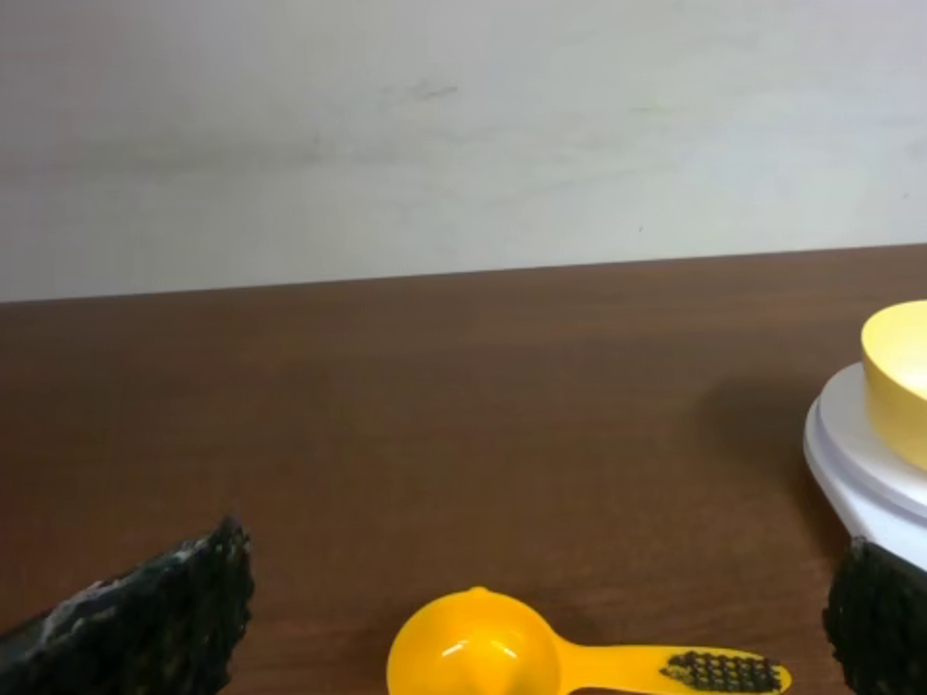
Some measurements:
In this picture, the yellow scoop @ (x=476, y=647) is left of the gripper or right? left
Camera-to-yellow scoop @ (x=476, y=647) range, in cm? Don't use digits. twenty-five centimetres
